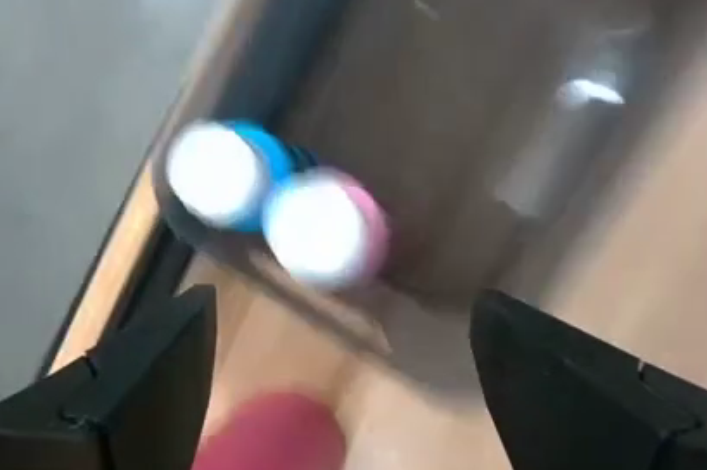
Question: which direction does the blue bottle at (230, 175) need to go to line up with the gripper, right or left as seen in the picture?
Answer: right

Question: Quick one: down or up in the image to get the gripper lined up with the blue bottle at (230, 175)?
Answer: up

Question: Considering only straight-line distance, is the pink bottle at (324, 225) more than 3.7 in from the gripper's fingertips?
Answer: Nope.

